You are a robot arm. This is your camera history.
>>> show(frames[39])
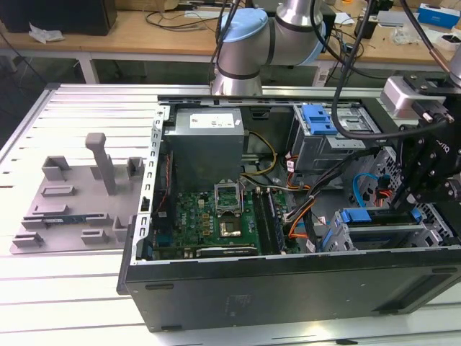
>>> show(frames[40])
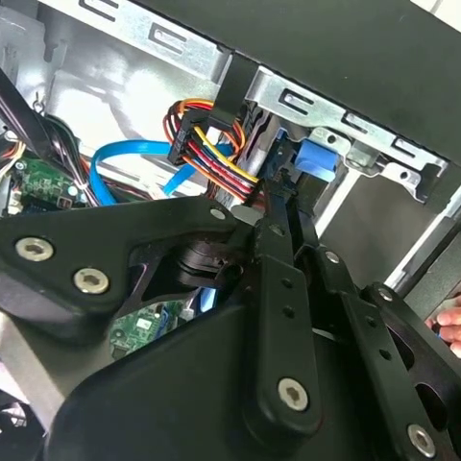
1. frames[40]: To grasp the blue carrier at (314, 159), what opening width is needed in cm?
1.7 centimetres.
